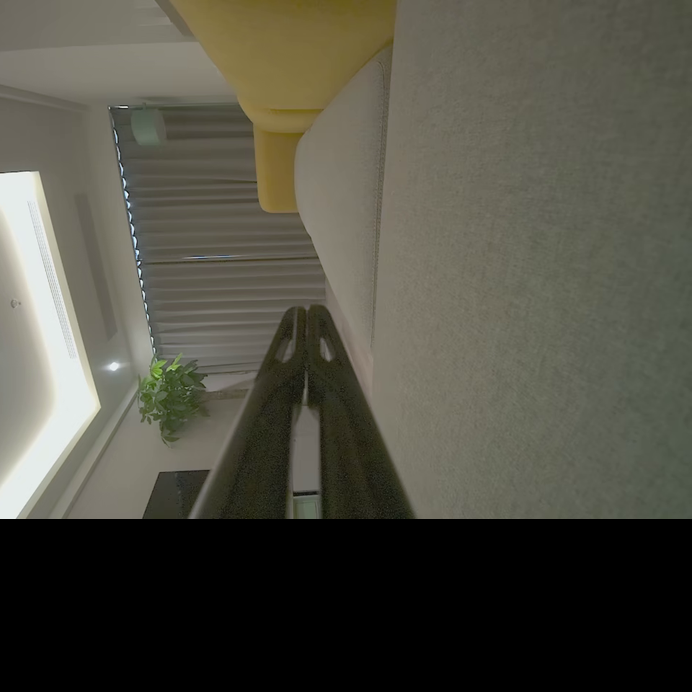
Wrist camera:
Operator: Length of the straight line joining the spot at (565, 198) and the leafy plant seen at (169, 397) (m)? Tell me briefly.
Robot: Approximately 3.7 metres.
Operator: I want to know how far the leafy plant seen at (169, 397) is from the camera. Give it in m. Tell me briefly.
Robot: Roughly 3.1 metres.
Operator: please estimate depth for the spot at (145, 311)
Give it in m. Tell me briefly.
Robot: Looks like 3.8 metres.
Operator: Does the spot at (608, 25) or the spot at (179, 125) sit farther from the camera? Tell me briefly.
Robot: The spot at (179, 125).
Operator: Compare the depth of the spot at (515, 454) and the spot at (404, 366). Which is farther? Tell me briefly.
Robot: The spot at (404, 366) is the farther one.
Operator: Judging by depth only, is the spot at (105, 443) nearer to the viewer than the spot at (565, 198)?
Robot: no
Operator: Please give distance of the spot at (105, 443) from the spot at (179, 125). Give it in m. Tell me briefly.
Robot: They're about 3.1 metres apart.
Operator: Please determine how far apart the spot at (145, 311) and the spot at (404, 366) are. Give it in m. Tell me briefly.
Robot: ~4.2 metres
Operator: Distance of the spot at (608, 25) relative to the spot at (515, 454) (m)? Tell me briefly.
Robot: Roughly 0.2 metres.
